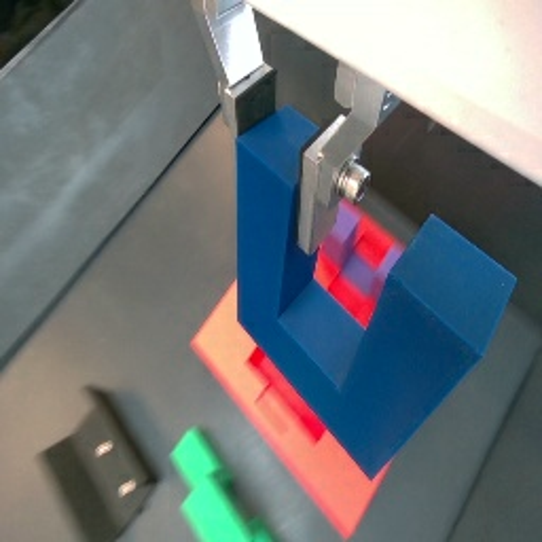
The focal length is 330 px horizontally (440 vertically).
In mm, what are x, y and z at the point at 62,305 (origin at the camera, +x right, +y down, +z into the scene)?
(-309, 40, 501)

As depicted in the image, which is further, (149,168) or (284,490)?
(149,168)

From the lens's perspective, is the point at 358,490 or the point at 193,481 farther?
the point at 193,481

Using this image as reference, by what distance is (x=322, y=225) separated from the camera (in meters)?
0.130

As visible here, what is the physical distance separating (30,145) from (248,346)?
0.384 metres

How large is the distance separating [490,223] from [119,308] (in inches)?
19.52

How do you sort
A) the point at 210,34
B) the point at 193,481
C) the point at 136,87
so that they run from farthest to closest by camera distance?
the point at 136,87
the point at 193,481
the point at 210,34

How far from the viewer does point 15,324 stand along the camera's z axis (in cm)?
48.0

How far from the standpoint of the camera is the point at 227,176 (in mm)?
531

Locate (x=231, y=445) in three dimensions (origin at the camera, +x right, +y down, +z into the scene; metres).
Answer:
(-0.041, 0.163, 0.409)

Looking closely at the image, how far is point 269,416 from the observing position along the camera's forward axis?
0.365m

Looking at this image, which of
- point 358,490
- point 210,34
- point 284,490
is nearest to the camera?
point 210,34

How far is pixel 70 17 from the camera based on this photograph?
0.474 metres

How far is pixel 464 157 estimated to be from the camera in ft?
1.209

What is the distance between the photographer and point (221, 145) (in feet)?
1.808

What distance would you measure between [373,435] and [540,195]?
32.0 cm

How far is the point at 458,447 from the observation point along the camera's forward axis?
37.6 centimetres

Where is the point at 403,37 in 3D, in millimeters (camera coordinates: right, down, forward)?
(28, -35, 66)

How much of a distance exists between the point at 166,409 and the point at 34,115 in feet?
1.197

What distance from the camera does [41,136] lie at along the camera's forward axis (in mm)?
472

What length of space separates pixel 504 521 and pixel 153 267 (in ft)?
1.578

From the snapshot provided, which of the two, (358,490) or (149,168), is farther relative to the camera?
(149,168)

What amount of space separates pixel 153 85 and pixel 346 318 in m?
0.484
